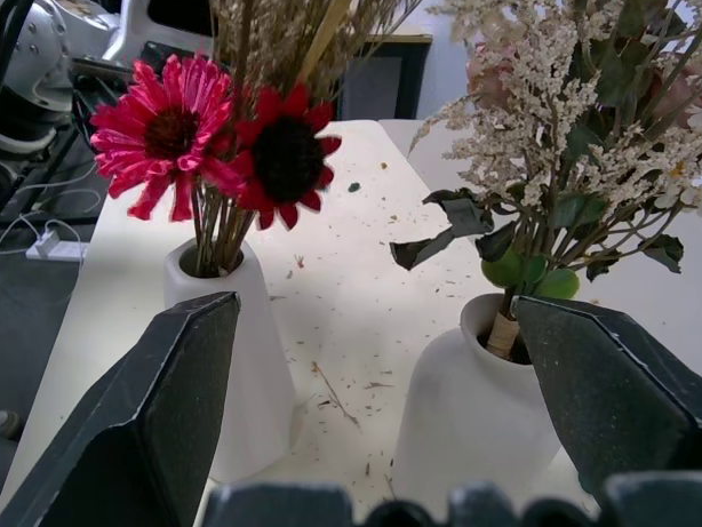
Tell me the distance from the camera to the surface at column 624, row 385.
69 millimetres

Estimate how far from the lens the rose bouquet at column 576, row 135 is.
151 millimetres

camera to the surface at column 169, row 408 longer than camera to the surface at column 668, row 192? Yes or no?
No

